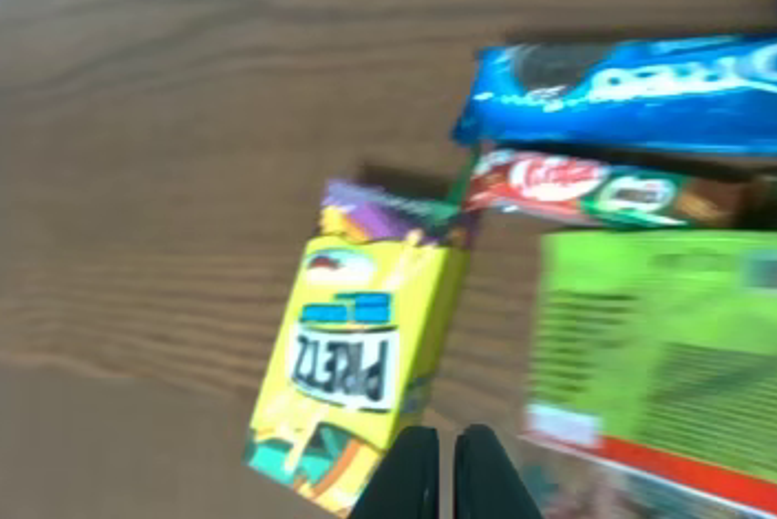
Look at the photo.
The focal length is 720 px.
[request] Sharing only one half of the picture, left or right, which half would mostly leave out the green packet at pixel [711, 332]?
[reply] Left
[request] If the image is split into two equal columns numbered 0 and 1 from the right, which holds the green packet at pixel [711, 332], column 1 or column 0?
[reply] Column 0
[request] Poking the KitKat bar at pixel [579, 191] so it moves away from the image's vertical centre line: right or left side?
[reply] Left
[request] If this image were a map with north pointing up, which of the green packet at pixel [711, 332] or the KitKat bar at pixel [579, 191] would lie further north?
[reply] The KitKat bar
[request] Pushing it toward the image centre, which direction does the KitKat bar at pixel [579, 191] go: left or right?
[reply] Left
